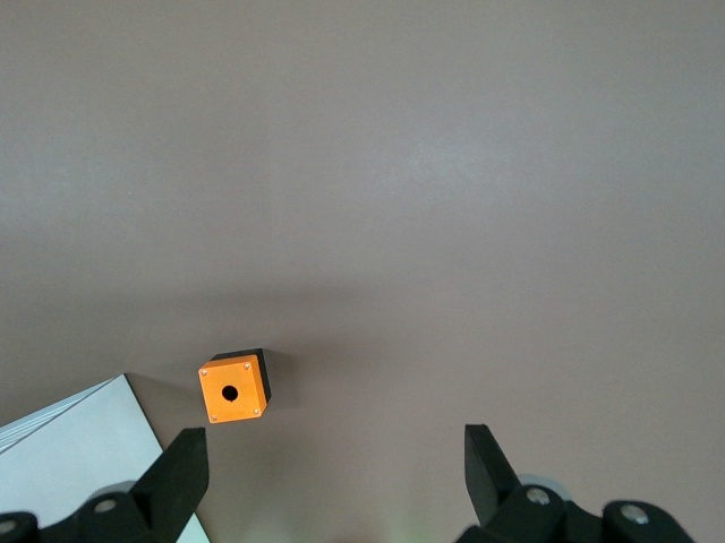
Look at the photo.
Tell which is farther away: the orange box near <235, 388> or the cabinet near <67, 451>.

the orange box

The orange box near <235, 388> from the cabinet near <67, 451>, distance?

196 millimetres

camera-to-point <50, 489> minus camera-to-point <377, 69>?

-127 millimetres

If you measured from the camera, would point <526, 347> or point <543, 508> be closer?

point <543, 508>

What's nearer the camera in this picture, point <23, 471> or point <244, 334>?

point <23, 471>

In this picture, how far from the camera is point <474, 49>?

577 millimetres

